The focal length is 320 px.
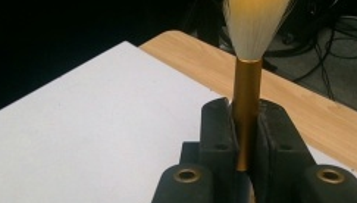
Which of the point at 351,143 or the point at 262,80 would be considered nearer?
the point at 351,143

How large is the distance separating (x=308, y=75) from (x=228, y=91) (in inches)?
45.84

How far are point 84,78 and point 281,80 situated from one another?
290 millimetres

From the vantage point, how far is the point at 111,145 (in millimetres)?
385

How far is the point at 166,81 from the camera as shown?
0.459 m

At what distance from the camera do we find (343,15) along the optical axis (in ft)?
5.738

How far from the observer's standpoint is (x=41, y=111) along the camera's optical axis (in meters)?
0.454

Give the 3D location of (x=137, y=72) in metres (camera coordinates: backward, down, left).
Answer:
(-0.485, -0.042, 0.059)

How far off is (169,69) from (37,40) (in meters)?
0.596

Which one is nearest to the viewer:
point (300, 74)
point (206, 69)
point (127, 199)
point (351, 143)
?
point (127, 199)

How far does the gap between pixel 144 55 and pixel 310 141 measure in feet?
0.935

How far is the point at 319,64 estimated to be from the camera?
1526 mm

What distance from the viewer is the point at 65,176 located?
0.361 m

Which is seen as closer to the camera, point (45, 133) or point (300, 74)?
point (45, 133)

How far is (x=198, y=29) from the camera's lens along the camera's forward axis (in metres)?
1.482

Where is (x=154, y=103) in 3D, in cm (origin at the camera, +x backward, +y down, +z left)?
(-42.7, 0.3, 3.0)

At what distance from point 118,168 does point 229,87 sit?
195 mm

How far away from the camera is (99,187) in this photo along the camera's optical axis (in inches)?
13.49

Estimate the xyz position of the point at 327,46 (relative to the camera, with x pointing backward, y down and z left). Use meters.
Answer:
(-1.616, -0.291, -0.781)

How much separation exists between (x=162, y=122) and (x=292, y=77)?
1.231 metres

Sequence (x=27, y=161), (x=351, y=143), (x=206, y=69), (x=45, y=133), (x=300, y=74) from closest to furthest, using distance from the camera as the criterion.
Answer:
(x=351, y=143) < (x=27, y=161) < (x=45, y=133) < (x=206, y=69) < (x=300, y=74)

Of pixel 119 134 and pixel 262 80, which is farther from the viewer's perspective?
pixel 262 80

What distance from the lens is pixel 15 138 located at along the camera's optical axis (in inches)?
16.50
